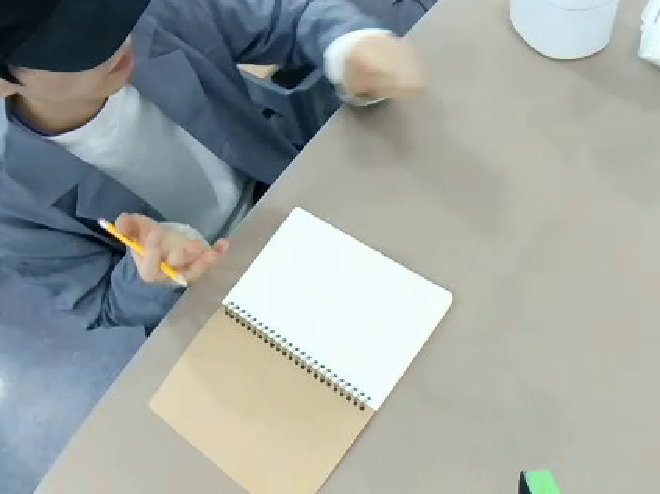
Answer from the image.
Name the smaller of the two real objects: the white page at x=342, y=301 or the notebook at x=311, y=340.
Answer:
the white page
In the camera's frame, what displacement brings the white page at x=342, y=301 to where the notebook at x=311, y=340 is? Give left/right, up/down and forward/back.
Answer:
left: 33 mm, then down: 41 mm, then back: 5 mm
